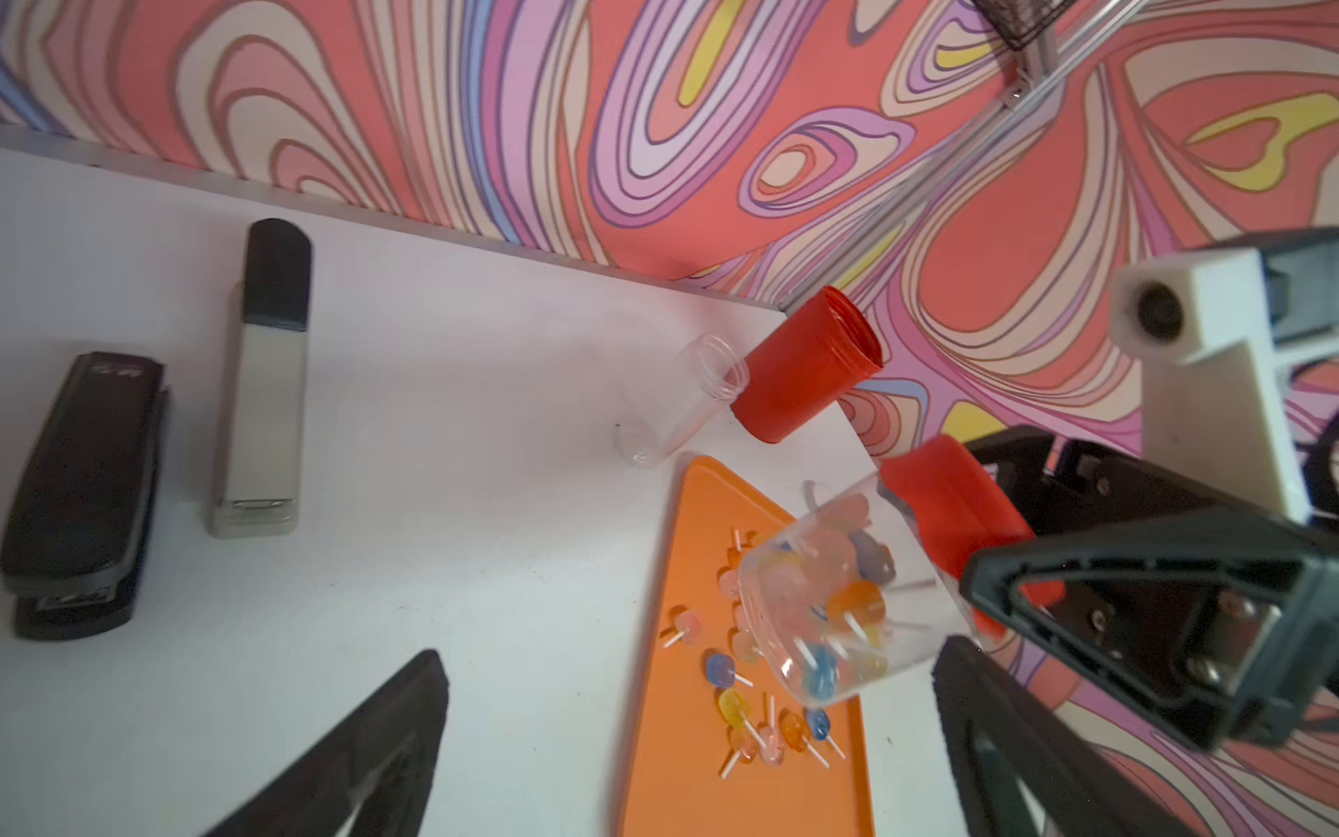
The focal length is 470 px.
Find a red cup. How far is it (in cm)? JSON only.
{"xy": [820, 353], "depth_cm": 48.5}
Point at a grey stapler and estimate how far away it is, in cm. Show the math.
Position in the image: (258, 463)
Opposite edges: (252, 535), (282, 220)
Apparent size = √((282 − 252)² + (535 − 220)²) = 316 px
Actual size ≈ 15.2 cm
Depth = focal length × actual size ÷ apparent size = 470 × 15.2 ÷ 316 = 22.6 cm
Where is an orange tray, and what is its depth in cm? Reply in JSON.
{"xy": [797, 797], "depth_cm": 33.6}
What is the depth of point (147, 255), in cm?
25.5
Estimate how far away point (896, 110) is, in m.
0.595
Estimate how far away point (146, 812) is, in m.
0.167
